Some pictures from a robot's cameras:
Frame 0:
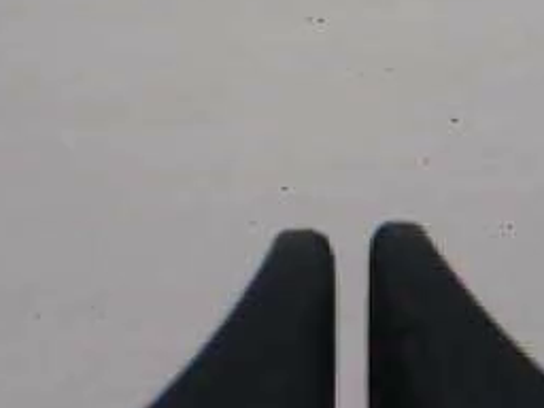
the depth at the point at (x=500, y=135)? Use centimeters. 39.5 centimeters
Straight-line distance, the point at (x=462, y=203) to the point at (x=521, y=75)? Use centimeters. 7.5 centimeters
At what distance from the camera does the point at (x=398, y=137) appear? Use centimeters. 40.5 centimeters
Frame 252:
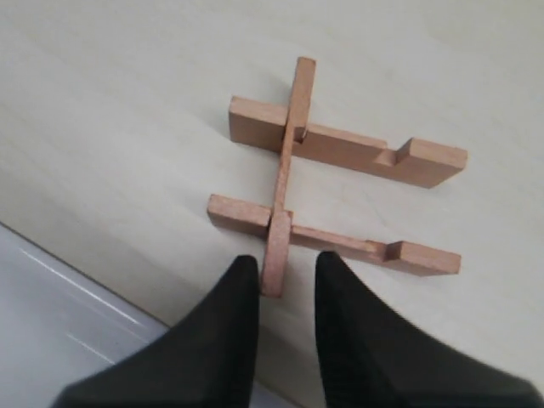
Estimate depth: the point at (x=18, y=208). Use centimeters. 14.1 centimeters
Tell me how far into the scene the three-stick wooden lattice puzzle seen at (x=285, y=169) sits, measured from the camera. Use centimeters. 12.6 centimeters
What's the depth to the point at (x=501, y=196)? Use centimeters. 15.9 centimeters
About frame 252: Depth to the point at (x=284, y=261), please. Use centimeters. 11.8 centimeters
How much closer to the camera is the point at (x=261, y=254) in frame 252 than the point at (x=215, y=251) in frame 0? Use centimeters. 23.4 centimeters
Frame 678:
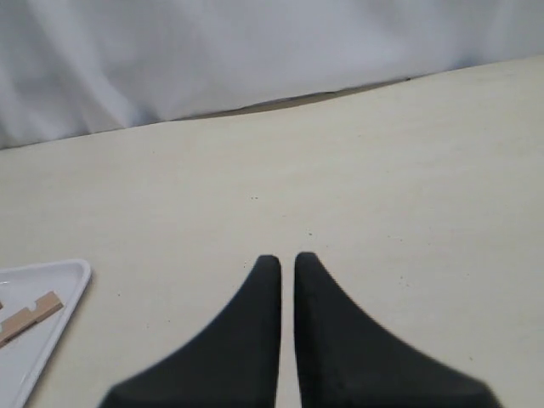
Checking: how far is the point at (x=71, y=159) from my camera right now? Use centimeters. 67.8 centimeters
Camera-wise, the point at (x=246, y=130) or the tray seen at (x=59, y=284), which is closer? the tray seen at (x=59, y=284)
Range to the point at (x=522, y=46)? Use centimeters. 64.9 centimeters
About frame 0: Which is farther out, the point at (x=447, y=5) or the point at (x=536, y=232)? the point at (x=447, y=5)
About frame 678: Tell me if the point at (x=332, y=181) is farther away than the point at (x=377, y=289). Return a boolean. true
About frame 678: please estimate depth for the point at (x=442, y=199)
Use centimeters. 41.8 centimeters
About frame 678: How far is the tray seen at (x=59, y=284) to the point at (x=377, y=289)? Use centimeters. 31.3 centimeters
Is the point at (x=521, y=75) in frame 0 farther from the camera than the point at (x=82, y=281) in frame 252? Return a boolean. true
